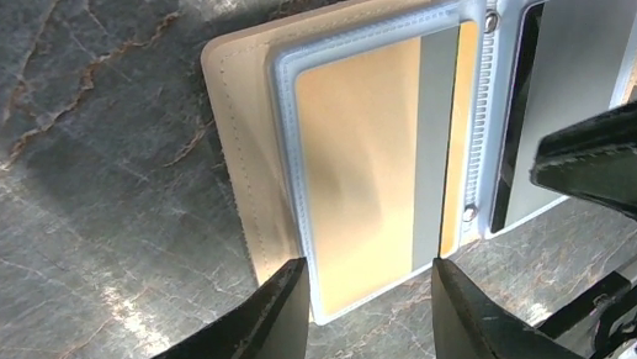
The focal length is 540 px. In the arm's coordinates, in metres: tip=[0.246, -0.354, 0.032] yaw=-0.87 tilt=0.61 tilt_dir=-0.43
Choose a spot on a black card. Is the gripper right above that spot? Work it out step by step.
Black card: pixel (519, 104)
Where the gripper would land: (338, 235)
Error right in the picture ≈ 0.067 m
Error up in the picture ≈ 0.026 m
Picture right, in the arm's axes = (cos(yaw), sin(yaw)) = (cos(-0.87), sin(-0.87)) = (0.645, -0.764)
Picture up, in the arm's axes = (-sin(yaw), cos(yaw)) = (0.764, 0.645)
Move = error right · picture right + error up · picture up = 0.067 · (0.645, -0.764) + 0.026 · (0.764, 0.645) = (0.063, -0.034) m
Goal = tip + move = (0.246, -0.354) + (0.063, -0.034) = (0.309, -0.388) m
Distance to move = √(0.063² + (-0.034)²) = 0.072 m
Lined up (within 0.02 m)? 0.072 ≥ 0.02, so no
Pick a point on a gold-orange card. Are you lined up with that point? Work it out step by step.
Gold-orange card: pixel (364, 165)
Where the gripper would land: (338, 235)
Error right in the picture ≈ 0.009 m
Error up in the picture ≈ 0.021 m
Picture right, in the arm's axes = (cos(yaw), sin(yaw)) = (cos(-0.87), sin(-0.87)) = (0.645, -0.764)
Picture up, in the arm's axes = (-sin(yaw), cos(yaw)) = (0.764, 0.645)
Move = error right · picture right + error up · picture up = 0.009 · (0.645, -0.764) + 0.021 · (0.764, 0.645) = (0.022, 0.007) m
Goal = tip + move = (0.246, -0.354) + (0.022, 0.007) = (0.268, -0.347) m
Distance to move = √(0.022² + 0.007²) = 0.023 m
Lined up (within 0.02 m)? 0.023 ≥ 0.02, so no
